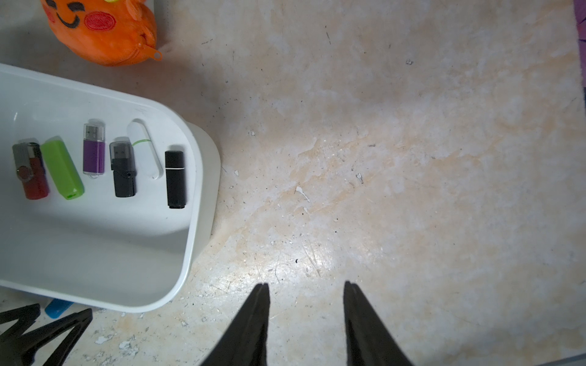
(1) Estimate the camera's range to the blue usb flash drive seen at (59, 306). Measure in cm. No need to be exact. Number only.
Solution: 23
(2) distance from camera to point (406, 76)? Measure in cm. No need to be exact. Number only.
Solution: 21
(3) For the orange tiger plush seen at (101, 28) and point (172, 223), whose distance to the camera is larger?
Solution: point (172, 223)
(4) How far does point (452, 234) lie from the point of view of this shot? Measure in cm. No need to be exact. Number only.
Solution: 23
(5) How far away from the viewer does point (484, 77) sit? Measure in cm. No need to be exact. Number only.
Solution: 21
(6) need distance the blue usb flash drive seen at (59, 306) to point (121, 252)
Measure in cm. No need to be exact. Number only.
Solution: 10
(7) Tell me if point (355, 306) is nearer to the camera than 4cm. Return a boolean.
Solution: False
(8) Compute the depth of point (121, 252) in camera coordinates. Measure in cm. No need to be exact. Number only.
Solution: 22
